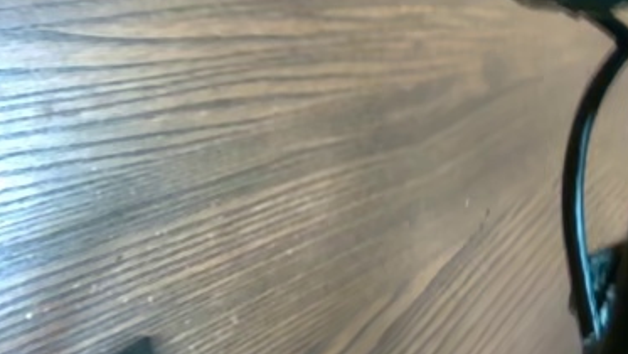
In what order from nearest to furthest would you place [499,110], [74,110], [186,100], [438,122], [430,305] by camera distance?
[74,110] < [186,100] < [430,305] < [438,122] < [499,110]

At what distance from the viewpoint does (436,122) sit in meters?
0.368

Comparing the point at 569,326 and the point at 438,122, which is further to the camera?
the point at 569,326

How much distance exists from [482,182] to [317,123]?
156mm

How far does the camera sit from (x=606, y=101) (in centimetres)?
58.9

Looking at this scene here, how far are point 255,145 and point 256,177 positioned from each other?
0.051 ft

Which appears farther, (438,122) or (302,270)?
(438,122)

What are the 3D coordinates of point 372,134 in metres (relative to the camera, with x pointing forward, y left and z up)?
(0.323, -0.036, 0.025)

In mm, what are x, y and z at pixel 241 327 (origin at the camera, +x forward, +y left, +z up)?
(245, 31, -66)

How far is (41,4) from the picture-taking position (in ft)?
0.718

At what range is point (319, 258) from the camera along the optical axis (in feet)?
0.915

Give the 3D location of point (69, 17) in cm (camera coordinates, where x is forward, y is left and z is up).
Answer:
(22.4, 9.4, 6.2)

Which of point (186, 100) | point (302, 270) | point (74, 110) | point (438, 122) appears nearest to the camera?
point (74, 110)

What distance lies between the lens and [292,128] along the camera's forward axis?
28.5cm

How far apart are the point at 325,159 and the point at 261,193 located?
0.047 m

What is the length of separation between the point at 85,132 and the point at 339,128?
0.133 meters

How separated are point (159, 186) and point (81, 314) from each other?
0.185 feet

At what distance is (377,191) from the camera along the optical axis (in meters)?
0.317

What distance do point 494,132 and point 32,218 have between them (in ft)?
1.054

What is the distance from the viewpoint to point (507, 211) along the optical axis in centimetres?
40.5

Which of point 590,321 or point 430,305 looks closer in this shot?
point 590,321

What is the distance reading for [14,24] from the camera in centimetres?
21.1

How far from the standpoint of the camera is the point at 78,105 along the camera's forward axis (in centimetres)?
22.0
